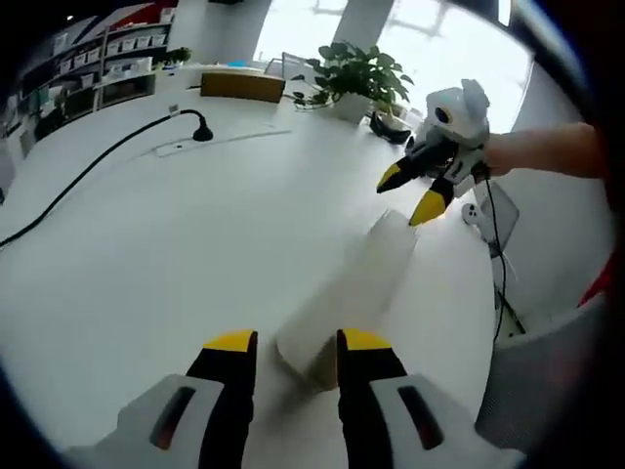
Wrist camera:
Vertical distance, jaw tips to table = 3 centimeters
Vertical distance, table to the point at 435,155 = 12 centimeters
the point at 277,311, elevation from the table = 0 centimeters
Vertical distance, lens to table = 16 centimeters
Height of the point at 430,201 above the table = 9 centimeters
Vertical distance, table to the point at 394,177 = 7 centimeters
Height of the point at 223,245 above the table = 0 centimeters
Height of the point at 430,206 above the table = 8 centimeters
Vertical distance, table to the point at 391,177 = 7 centimeters
